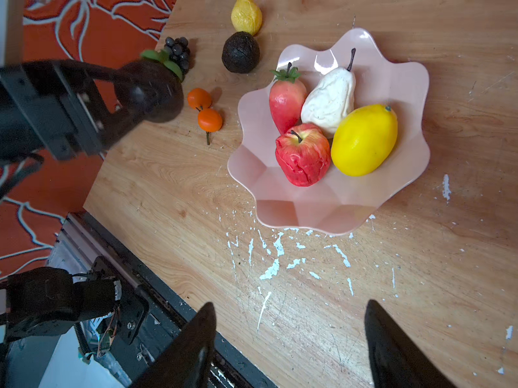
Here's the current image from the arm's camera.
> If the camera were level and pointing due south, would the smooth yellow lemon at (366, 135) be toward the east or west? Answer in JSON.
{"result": "west"}
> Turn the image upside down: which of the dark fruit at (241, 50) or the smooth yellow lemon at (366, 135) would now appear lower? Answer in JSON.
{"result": "the dark fruit"}
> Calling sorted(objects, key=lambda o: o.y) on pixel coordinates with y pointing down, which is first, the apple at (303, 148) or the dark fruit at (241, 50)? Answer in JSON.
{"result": "the dark fruit"}
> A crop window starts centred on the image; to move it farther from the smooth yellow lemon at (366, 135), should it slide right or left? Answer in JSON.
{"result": "left"}
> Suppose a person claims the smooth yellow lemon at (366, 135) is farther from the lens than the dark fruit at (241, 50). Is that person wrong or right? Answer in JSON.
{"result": "wrong"}
